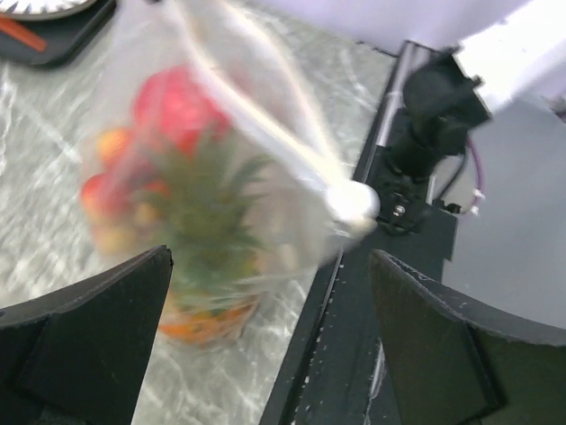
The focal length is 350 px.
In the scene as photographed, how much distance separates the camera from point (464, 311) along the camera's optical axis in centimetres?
8.3

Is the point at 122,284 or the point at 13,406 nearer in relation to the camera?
the point at 13,406

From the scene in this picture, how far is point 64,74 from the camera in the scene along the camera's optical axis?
0.45 meters

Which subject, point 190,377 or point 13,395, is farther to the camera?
point 190,377

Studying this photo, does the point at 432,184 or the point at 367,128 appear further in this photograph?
the point at 367,128

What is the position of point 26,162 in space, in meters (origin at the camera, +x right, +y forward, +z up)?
(-0.281, 0.381, 0.055)

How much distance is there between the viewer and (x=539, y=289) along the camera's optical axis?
0.41 metres

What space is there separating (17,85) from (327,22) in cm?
49.3

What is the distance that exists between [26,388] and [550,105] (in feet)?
2.53

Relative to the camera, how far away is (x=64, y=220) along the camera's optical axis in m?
0.36

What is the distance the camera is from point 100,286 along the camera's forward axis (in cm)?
9.7

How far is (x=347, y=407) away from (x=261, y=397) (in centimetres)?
7.8

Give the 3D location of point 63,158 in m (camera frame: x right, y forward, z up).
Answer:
(-0.246, 0.391, 0.060)

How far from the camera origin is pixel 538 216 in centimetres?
47.0

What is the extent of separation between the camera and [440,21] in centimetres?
59.1

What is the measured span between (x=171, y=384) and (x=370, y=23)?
63.4 centimetres

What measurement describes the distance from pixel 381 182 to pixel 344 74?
0.21m

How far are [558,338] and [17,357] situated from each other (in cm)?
9.7

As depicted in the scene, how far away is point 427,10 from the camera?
58.4 cm

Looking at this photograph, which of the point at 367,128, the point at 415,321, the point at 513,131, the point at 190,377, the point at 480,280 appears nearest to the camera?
the point at 415,321

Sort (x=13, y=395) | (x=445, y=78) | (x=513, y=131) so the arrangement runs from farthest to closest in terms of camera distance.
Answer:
(x=513, y=131) > (x=445, y=78) > (x=13, y=395)

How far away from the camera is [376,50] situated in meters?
0.60

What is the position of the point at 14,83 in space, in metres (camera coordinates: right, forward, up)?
(-0.332, 0.433, 0.160)
